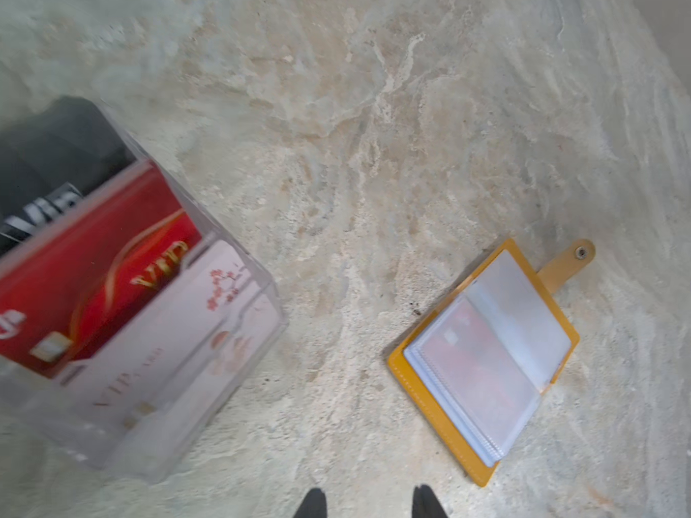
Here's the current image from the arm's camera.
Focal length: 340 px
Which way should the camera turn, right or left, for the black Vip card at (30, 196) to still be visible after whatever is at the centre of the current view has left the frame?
left
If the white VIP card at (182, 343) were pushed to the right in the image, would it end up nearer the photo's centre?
yes
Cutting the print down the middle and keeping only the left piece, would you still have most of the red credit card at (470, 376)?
no
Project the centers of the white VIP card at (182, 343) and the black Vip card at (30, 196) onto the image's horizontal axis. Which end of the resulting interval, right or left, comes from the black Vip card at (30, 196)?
left
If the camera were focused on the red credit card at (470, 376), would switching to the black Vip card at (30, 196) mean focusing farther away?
no
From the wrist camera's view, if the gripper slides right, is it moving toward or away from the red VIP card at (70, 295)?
away from
